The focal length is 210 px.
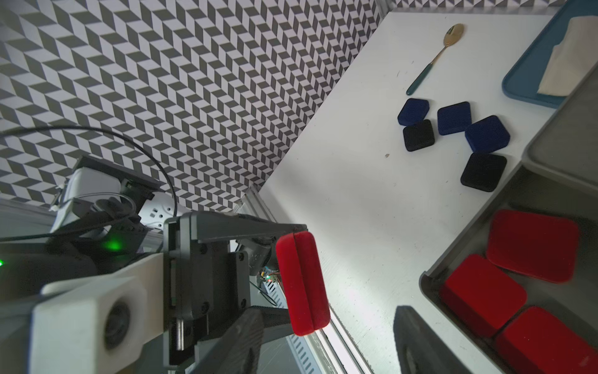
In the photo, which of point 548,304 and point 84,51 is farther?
point 84,51

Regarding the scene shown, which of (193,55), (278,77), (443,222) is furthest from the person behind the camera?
(278,77)

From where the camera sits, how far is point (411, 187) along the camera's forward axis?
43.5 centimetres

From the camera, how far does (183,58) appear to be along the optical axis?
47.0 cm

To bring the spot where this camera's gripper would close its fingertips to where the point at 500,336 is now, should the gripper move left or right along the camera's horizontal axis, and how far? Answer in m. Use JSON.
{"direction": "right", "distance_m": 0.160}

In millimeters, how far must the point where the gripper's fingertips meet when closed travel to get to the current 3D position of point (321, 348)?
406

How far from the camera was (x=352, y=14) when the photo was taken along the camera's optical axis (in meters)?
0.608

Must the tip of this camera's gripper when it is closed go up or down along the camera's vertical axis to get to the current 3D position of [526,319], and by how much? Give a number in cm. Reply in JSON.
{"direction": "down", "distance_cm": 5.0}

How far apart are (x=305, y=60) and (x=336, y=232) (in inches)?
18.60

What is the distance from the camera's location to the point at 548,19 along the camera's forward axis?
402mm

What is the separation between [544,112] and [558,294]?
324mm

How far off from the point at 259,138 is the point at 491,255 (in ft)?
2.021

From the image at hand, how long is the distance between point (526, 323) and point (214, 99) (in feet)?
2.192

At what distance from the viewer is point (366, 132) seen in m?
0.544

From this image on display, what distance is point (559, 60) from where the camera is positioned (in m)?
0.341

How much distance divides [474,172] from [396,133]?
0.601ft

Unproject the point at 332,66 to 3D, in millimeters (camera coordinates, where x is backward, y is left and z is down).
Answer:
(-662, -55, -382)

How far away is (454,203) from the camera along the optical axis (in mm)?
382

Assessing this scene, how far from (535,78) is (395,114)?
241 millimetres

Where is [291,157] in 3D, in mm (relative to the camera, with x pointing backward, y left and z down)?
(-676, 75, -115)

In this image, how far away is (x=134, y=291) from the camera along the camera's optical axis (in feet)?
0.312

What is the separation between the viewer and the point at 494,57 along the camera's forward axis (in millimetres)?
432

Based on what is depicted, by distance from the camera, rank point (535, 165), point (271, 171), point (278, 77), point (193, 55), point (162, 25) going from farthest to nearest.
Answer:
point (271, 171) → point (278, 77) → point (193, 55) → point (162, 25) → point (535, 165)

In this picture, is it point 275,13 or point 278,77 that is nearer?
point 275,13

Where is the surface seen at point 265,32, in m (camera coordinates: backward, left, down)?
(-0.525, 0.126, -0.384)

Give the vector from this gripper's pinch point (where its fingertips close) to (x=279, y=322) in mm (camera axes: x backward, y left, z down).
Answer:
(-61, 32, 37)
